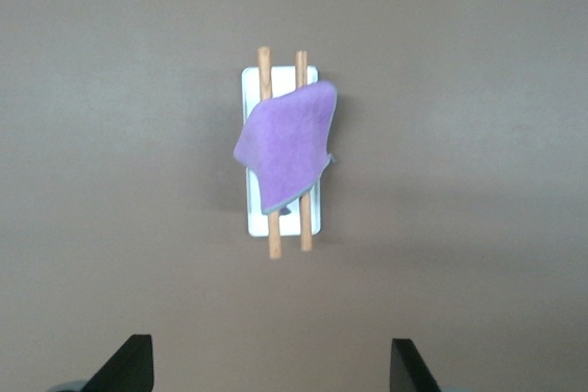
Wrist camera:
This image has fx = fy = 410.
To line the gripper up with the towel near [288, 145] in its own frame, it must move 10.6 centimeters up.
